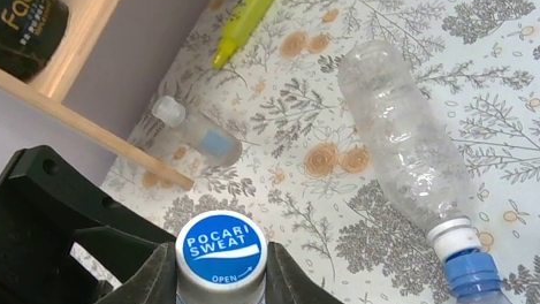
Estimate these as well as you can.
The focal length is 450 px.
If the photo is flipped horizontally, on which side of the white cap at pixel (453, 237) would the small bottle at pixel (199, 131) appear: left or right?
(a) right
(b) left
a
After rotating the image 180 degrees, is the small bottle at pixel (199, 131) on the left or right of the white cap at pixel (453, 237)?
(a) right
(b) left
a
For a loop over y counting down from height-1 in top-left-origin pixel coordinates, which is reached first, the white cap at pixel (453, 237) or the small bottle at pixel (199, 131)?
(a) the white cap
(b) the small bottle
a
